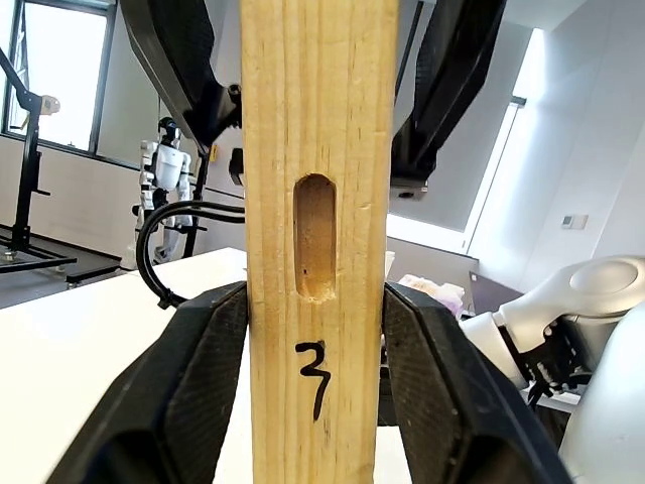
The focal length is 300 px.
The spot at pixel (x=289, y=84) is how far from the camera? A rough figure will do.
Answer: around 8cm
